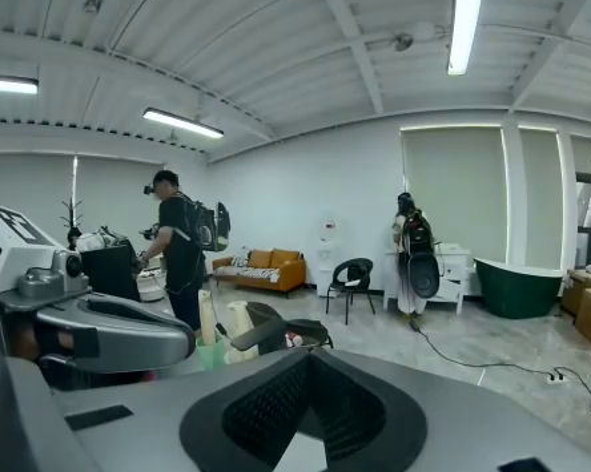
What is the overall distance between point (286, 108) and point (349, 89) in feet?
3.077

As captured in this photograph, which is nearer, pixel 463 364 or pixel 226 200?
pixel 463 364

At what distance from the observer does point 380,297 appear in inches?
104.94

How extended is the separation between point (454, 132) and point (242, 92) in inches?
114.50

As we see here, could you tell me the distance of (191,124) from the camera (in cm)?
224.1

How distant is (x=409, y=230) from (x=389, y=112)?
5.720ft

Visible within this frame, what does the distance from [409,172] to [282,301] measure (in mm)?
2634

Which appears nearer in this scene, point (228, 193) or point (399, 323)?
point (399, 323)

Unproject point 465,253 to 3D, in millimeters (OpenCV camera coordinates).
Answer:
(1923, 176, 1828)

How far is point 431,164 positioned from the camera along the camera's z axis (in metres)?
2.407

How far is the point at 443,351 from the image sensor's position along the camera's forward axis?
4.392 feet

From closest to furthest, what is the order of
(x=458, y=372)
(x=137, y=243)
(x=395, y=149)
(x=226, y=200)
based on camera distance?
(x=458, y=372) < (x=395, y=149) < (x=137, y=243) < (x=226, y=200)

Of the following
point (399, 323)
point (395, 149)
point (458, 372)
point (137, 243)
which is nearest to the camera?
point (458, 372)

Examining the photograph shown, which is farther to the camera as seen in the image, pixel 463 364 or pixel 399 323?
pixel 399 323

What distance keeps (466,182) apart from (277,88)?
9.133 ft

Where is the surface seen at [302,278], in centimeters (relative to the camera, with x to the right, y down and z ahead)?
(11.8, 72.3, 335.8)

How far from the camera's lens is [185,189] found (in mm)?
4013

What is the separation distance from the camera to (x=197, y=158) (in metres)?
4.131

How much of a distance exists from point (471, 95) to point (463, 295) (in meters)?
2.737

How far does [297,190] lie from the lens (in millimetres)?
3383

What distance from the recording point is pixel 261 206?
376.0 cm

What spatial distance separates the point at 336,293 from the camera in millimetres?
2858

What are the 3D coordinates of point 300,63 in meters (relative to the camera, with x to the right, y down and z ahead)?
(0.008, -1.817, 1.770)
